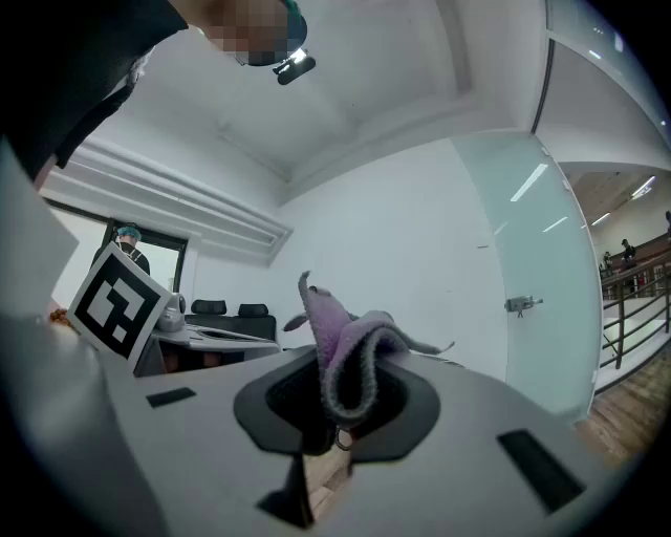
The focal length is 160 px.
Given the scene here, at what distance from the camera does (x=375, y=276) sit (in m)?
1.280

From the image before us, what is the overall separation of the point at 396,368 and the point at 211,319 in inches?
67.58

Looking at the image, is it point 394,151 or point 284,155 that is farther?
point 284,155

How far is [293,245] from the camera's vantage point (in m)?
1.901

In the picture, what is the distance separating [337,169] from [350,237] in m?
1.132

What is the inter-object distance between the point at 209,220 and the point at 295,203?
1.097m

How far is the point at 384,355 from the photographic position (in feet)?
0.271

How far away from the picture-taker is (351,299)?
1.353 meters

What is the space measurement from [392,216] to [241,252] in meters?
1.773

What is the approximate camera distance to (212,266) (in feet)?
4.870

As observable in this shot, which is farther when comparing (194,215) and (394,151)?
(394,151)

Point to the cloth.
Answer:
[344, 340]

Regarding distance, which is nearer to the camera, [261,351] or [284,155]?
[261,351]

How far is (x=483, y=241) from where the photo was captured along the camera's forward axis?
878mm

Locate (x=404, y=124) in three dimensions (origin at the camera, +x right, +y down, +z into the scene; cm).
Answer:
(81.9, -178.9, 150.6)

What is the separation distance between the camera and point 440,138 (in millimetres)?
1124

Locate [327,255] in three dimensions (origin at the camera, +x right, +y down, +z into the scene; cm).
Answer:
(-11.1, -11.6, 158.1)

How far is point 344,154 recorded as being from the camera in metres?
1.916
